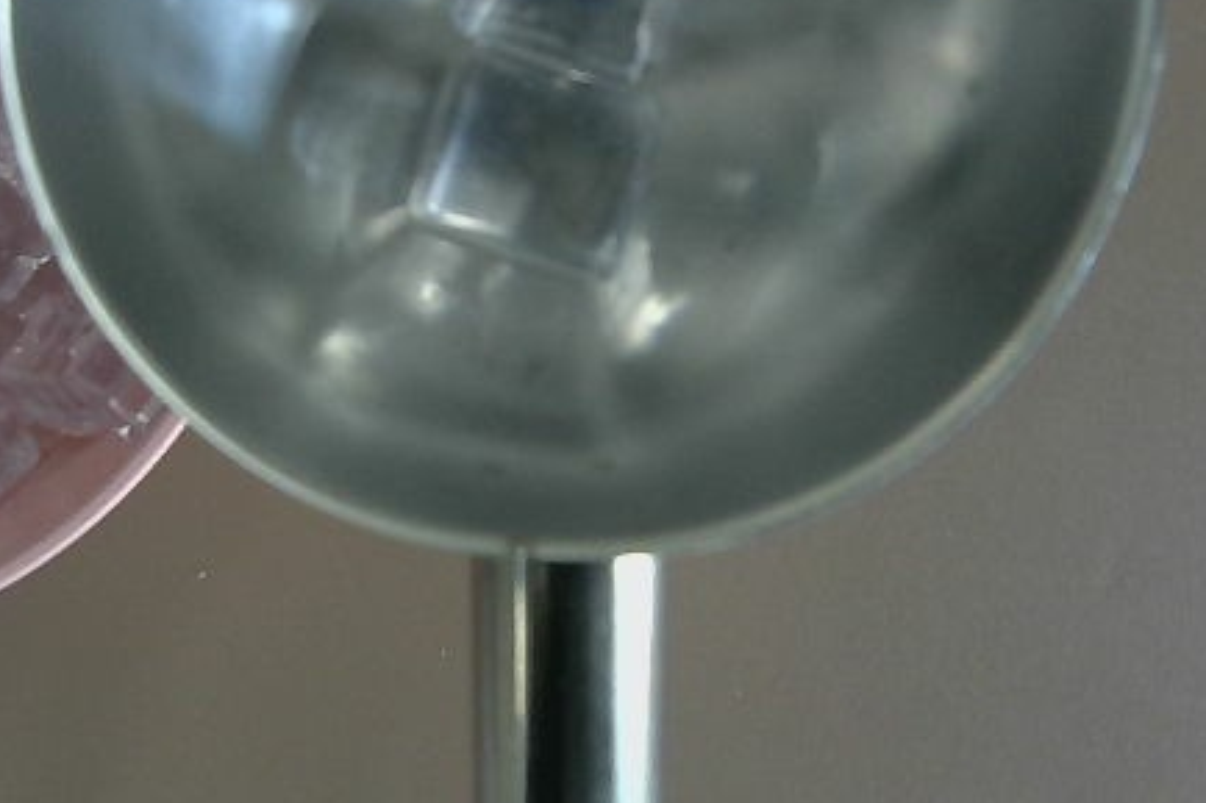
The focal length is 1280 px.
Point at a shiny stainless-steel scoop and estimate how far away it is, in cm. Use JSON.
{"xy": [584, 79], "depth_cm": 11.6}
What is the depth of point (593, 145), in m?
0.12
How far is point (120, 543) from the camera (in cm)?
32.1
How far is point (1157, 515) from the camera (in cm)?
31.0
